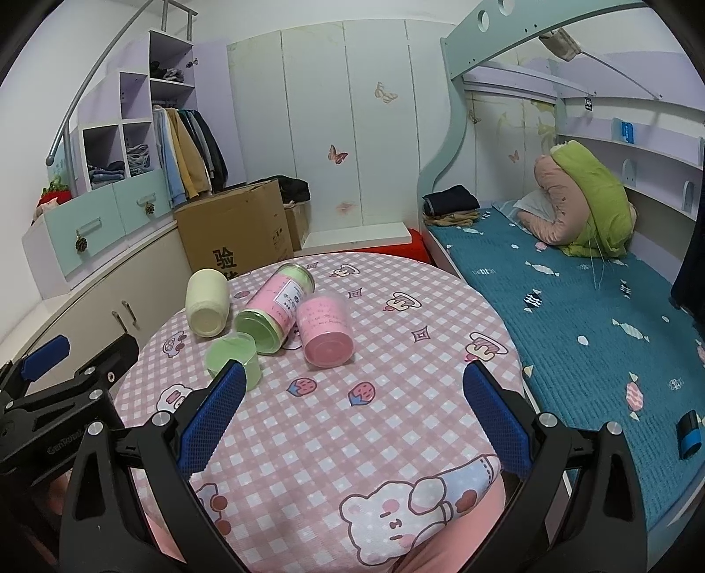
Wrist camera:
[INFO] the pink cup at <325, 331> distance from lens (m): 0.279
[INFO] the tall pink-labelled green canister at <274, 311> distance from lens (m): 0.319
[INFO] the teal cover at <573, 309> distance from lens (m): 0.702
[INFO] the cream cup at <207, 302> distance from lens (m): 0.352
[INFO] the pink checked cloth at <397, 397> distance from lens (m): 0.253
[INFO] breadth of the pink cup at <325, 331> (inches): 2.2
